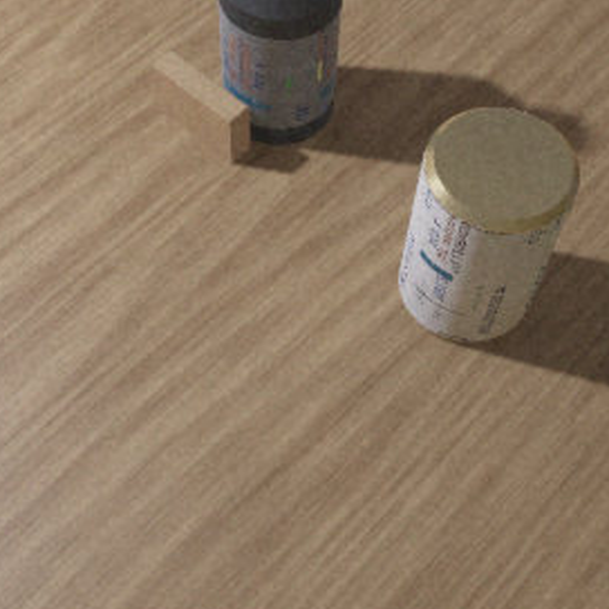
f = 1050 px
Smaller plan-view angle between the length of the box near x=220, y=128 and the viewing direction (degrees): 51°
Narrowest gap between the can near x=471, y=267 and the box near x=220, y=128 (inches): 4.7 inches
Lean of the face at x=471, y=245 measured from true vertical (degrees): 0°
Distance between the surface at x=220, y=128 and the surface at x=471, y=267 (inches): 7.3 inches
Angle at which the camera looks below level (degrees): 58°
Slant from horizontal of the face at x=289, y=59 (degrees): 90°
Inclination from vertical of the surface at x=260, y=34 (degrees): 0°
